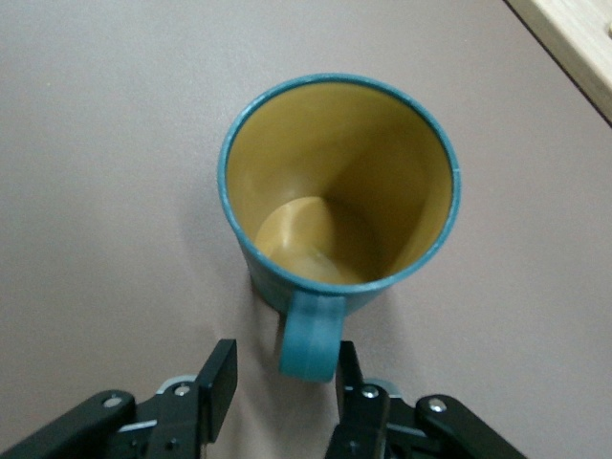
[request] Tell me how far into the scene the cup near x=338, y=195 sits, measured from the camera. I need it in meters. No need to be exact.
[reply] 0.22 meters
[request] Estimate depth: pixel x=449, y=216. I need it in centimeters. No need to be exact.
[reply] 12 centimeters
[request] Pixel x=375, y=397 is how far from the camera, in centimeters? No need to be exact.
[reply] 11 centimeters
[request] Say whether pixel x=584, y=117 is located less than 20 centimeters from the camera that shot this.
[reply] no
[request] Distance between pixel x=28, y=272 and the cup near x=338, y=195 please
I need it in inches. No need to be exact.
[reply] 7 inches
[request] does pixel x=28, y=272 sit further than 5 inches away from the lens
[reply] yes
